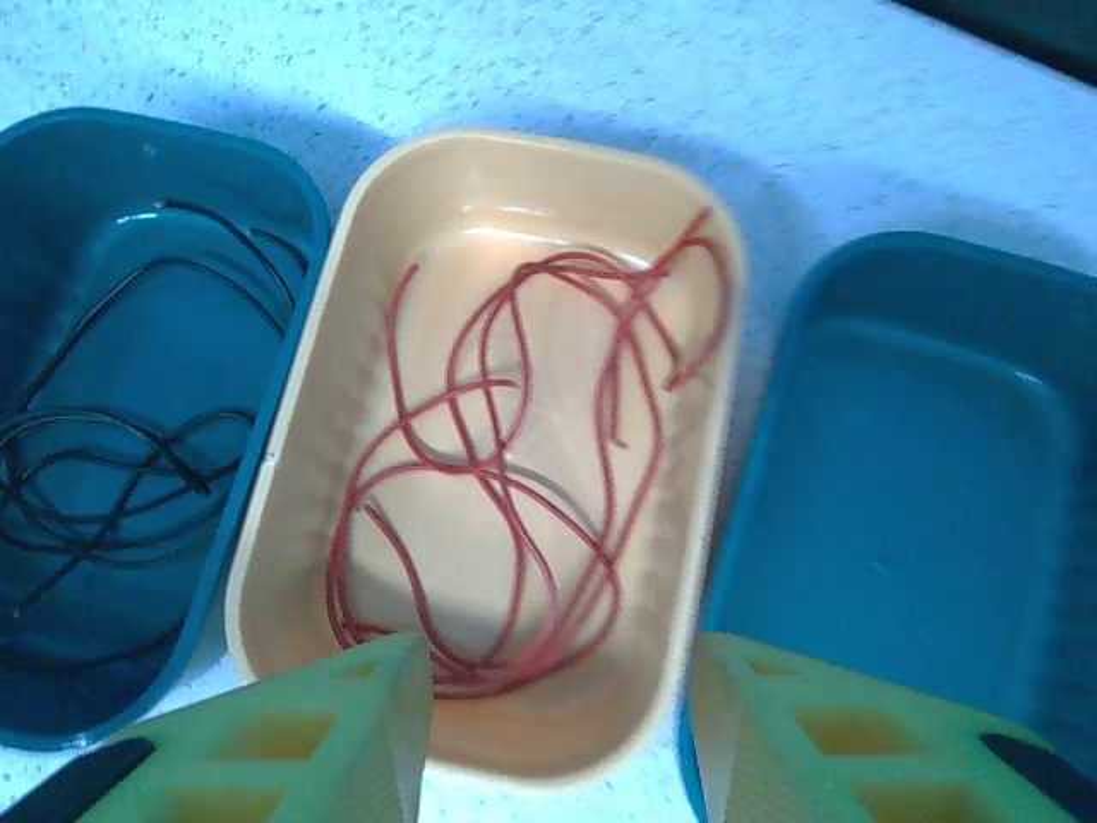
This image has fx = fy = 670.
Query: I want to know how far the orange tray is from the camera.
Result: 11.8 inches.
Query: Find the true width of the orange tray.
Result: 6.5 inches.
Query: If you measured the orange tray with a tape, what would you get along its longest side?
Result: 9.5 inches.
